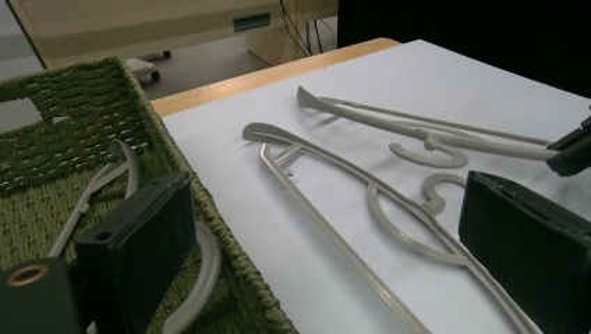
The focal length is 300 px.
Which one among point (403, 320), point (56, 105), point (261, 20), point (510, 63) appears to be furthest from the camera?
point (261, 20)

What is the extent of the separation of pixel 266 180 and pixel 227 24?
4.517 feet

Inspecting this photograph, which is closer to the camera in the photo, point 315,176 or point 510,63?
point 315,176

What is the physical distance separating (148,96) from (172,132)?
56.92 inches

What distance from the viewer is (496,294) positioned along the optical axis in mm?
237

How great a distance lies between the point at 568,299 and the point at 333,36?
2.146 meters

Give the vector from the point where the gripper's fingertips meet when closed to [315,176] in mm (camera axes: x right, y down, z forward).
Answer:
(13, 3, 232)

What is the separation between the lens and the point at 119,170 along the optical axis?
1.010 ft

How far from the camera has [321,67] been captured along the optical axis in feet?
1.968

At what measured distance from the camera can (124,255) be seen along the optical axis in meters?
0.060

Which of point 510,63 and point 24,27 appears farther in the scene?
point 24,27

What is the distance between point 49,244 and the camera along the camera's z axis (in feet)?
0.865

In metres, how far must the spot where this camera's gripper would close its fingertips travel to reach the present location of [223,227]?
0.056

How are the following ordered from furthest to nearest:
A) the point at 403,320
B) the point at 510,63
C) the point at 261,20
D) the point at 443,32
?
1. the point at 261,20
2. the point at 443,32
3. the point at 510,63
4. the point at 403,320

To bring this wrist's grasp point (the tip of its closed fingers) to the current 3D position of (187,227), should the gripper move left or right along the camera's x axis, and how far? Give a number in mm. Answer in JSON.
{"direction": "left", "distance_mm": 41}

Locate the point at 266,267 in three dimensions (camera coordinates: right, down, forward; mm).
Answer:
(-25, 86, 258)

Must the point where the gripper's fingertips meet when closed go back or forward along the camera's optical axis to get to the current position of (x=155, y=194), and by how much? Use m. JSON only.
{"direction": "back", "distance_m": 0.035}

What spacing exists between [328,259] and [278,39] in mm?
1799

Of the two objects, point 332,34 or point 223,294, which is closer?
point 223,294

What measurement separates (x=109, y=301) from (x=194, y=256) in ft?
0.697

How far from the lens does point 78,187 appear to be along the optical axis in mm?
316

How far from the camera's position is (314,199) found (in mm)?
319

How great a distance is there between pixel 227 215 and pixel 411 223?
182 millimetres

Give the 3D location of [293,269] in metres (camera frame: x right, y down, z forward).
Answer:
(-0.002, 0.087, 0.257)

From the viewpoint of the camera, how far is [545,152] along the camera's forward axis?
288 millimetres

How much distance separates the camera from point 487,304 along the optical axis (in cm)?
23.8

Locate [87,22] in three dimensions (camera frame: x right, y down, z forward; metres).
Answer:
(-0.790, -0.545, 1.134)
